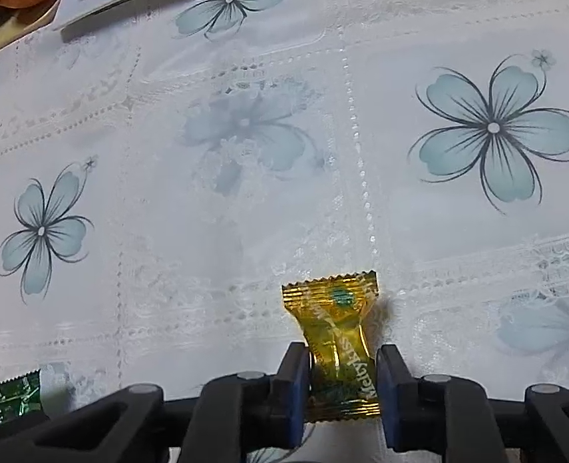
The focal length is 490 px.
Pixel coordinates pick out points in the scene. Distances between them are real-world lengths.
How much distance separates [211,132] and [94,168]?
78mm

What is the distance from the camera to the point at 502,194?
0.20 meters

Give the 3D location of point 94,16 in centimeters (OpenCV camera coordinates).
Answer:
(-14.8, -16.0, 33.2)

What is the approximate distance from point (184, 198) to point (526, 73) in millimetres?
181

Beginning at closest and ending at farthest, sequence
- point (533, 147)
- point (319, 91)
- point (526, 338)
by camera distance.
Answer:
point (526, 338) → point (533, 147) → point (319, 91)

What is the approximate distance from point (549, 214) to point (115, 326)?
0.681 feet

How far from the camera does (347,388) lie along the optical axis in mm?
145

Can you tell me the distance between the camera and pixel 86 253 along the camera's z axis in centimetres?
25.5

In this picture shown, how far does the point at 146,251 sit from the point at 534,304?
0.18 metres

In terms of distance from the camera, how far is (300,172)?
0.23m

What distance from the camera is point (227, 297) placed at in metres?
0.22

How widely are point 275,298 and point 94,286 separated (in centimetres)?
10.2

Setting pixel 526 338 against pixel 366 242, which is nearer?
pixel 526 338

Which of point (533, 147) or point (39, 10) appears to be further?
point (39, 10)

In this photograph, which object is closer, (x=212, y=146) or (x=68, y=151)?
(x=212, y=146)

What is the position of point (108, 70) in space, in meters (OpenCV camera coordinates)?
(-0.119, -0.105, 0.303)

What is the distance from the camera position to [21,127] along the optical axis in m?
0.32

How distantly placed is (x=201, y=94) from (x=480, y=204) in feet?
0.53

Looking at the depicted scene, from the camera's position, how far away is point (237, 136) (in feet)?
0.82

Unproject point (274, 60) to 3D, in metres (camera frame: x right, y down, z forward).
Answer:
(-0.007, -0.093, 0.260)

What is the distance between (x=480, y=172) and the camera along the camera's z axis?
0.669 feet

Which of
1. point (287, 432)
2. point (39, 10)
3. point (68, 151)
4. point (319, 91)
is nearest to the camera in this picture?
point (287, 432)

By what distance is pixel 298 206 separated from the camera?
8.86 inches
